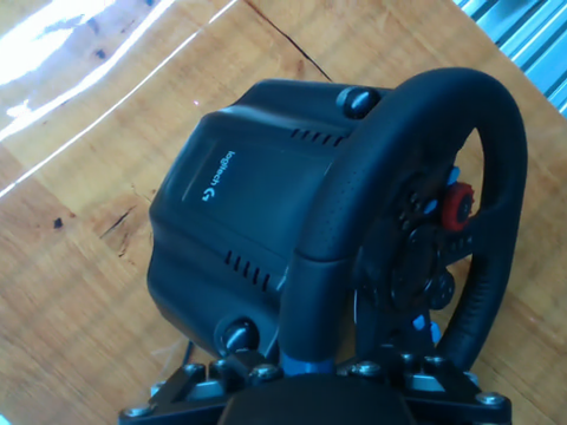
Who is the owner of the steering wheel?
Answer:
The photo does not reveal who owns it.
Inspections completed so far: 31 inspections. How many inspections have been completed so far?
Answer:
A total of 31 inspections have been completed so far.
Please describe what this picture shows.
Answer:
The picture shows a black gaming steering wheel with its base resting on a wooden surface, seen from above with part of a dark mechanical gripper at the bottom edge.
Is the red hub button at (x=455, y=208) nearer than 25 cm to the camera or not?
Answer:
no
